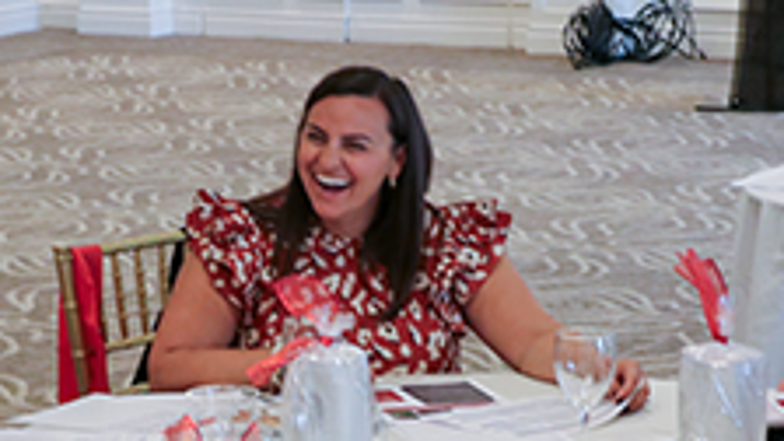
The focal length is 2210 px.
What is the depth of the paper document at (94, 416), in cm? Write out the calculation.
Endpoints: (18, 416), (182, 415)
True size ≈ 25.8 cm
Apparent size = √((182 - 18)² + (416 - 415)²) = 164 px
Distance from the camera = focal length × true size / apparent size = 2210 × 25.8 / 164 = 347.7 cm
